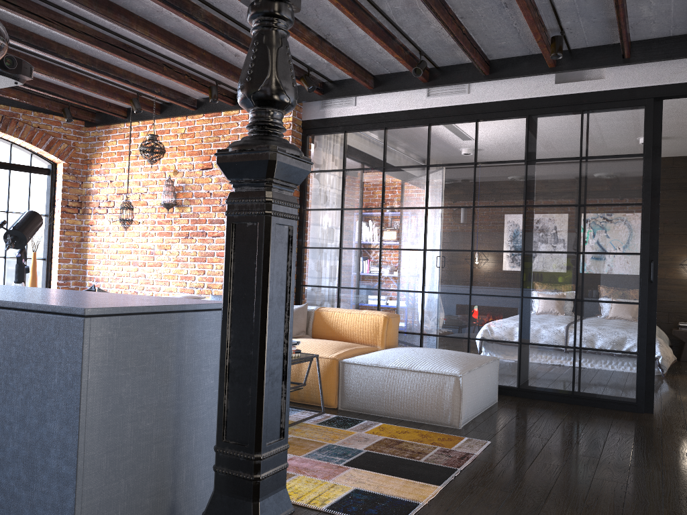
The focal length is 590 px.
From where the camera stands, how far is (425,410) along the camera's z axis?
3.83 m

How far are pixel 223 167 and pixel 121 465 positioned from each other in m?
0.83

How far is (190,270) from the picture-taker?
6290 mm

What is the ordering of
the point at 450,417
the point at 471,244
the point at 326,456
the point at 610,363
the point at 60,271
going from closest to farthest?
the point at 326,456, the point at 450,417, the point at 610,363, the point at 471,244, the point at 60,271

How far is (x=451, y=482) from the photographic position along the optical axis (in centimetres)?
276

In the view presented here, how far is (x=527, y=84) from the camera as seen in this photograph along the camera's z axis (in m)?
4.89

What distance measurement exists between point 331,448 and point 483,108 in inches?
127

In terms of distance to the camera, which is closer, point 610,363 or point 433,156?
point 610,363

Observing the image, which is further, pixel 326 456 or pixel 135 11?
pixel 135 11

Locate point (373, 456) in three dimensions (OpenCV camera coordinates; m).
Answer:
(0.15, 1.01, 3.08)

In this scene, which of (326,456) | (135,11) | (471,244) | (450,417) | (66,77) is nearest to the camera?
(326,456)

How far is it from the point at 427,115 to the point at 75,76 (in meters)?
3.30

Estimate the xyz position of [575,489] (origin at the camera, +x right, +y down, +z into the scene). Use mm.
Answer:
(1065, 1051, 2734)

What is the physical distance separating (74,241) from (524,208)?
17.0ft

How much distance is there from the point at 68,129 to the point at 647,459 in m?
6.70

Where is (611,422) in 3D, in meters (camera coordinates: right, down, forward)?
(1.85, 1.11, 4.11)

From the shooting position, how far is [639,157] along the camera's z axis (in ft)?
14.8

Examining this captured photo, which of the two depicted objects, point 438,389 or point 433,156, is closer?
point 438,389

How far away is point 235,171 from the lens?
5.19 ft

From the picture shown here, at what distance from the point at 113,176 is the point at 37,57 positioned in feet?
6.14

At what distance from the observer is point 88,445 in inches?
57.5

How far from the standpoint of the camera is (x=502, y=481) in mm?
2813

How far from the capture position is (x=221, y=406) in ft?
5.22
